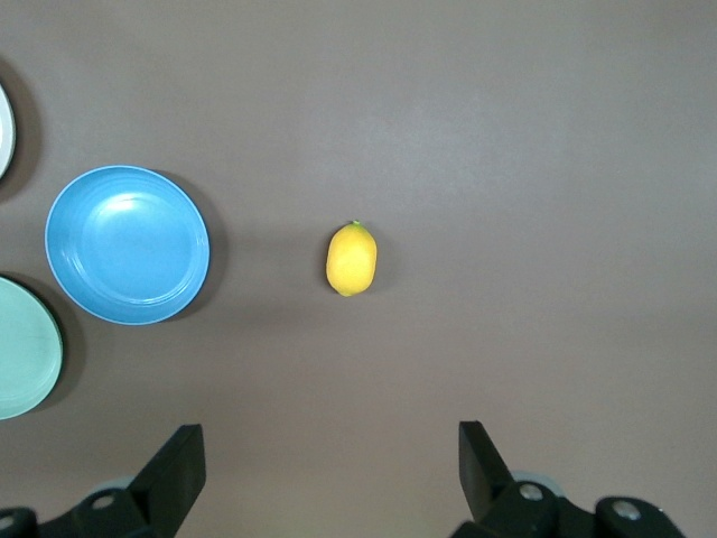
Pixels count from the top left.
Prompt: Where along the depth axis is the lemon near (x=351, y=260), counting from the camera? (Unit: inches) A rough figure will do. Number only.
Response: 20

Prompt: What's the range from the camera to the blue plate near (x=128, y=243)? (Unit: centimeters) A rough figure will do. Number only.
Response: 55

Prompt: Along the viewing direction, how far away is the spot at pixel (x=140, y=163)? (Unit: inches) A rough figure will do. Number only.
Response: 21

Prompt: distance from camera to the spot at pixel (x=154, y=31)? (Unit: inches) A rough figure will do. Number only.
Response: 20

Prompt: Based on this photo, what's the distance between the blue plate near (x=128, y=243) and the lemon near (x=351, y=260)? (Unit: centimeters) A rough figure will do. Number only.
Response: 29

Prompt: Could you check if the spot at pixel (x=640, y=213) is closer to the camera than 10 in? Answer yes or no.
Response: No.

